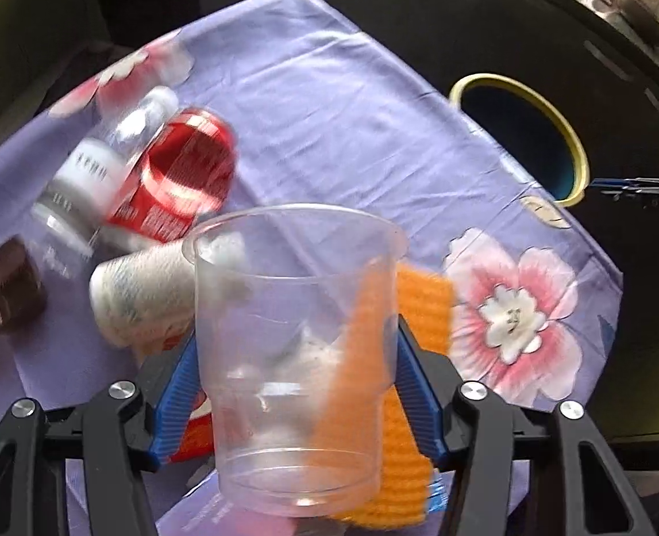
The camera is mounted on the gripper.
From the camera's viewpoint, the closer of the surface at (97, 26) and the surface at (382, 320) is the surface at (382, 320).
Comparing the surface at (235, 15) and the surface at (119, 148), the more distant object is the surface at (235, 15).
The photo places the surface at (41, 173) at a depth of 0.241 m.
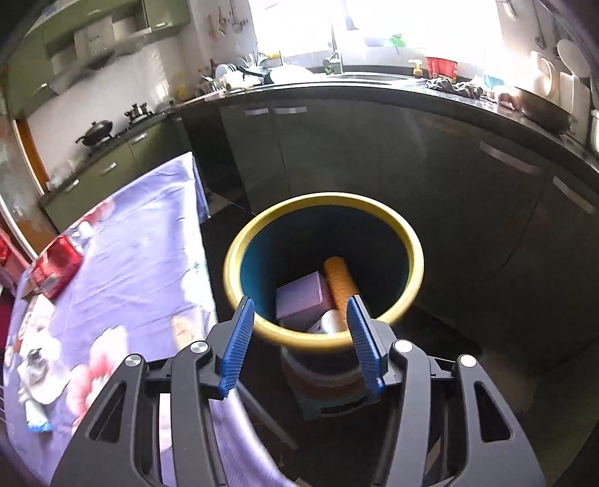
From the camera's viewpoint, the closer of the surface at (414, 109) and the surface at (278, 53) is the surface at (414, 109).
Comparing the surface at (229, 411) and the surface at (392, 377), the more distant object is the surface at (229, 411).
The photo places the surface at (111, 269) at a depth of 0.233 m.
